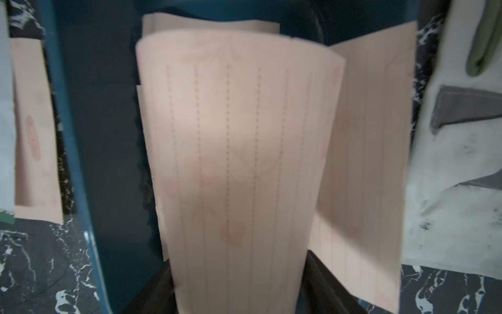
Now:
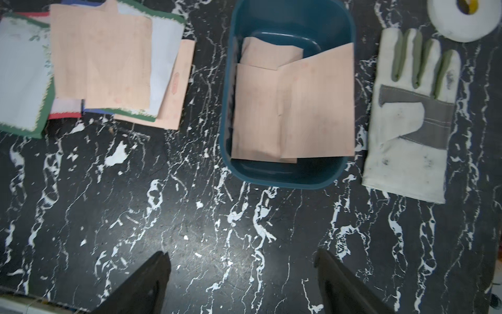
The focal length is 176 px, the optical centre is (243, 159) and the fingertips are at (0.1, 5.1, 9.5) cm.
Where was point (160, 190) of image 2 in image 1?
[73, 303]
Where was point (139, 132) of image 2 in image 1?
[6, 229]
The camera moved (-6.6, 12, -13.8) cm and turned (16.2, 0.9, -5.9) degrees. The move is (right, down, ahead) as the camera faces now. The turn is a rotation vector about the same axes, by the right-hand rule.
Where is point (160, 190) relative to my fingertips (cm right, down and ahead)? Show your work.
Match in image 1: (73, 303)
Lens distortion: small
With the camera's turn undone = (73, 303) rotated by (-16.2, -0.9, 5.9) degrees = (-15, 390)
Disparity in y = 390 − 190 = 200 px
Pixels from centre = 390 − 159 = 231 px
Depth = (focal length × move down − pixels from centre × move ahead) / disparity = (176 × 12 − 231 × (-13.8)) / 200 = (2112 − (-3187.8)) / 200 = 5299.8 / 200 = 26.5 cm
Right of the camera ≈ -12.6 cm
Down from the camera ≈ 4.4 cm
From the fingertips = (right, down, depth) − fingertips = (-12.6, 4.4, 26.5) − (0.1, 5.1, 9.5) = (-12.7, -0.7, 17.0) cm
Would the fingertips close on that exact spot? no
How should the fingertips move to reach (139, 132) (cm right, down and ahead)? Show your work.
Match in image 1: (6, 229)
Lens distortion: small
With the camera's turn undone = (6, 229) rotated by (-16.2, -0.9, 5.9) degrees = (-49, 267)
Disparity in x = -49 − 139 = -188 px
Pixels from centre = -49 − 243 = -292 px
Depth = (focal length × move right − pixels from centre × move ahead) / disparity = (176 × (-6.6) − (-292) × (-13.8)) / (-188) = (-1161.6 − 4029.6) / (-188) = -5191.2 / (-188) = 27.6 cm
Right of the camera ≈ -16.4 cm
Down from the camera ≈ -3.9 cm
From the fingertips = (right, down, depth) − fingertips = (-16.4, -3.9, 27.6) − (0.1, 5.1, 9.5) = (-16.5, -9.0, 18.1) cm
Would the fingertips close on that exact spot? no
